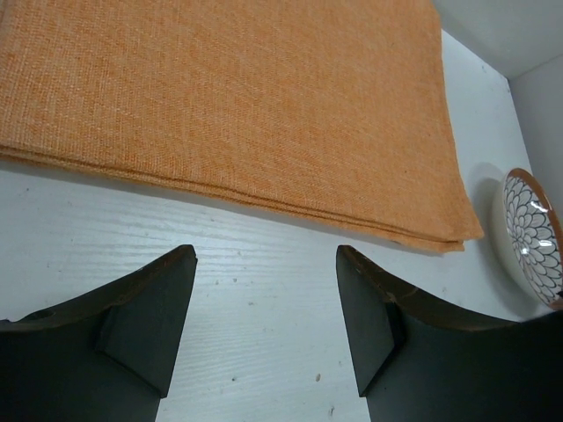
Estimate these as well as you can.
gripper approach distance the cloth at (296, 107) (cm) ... 18.2
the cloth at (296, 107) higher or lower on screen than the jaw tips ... higher
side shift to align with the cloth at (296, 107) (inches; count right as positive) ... 0.7
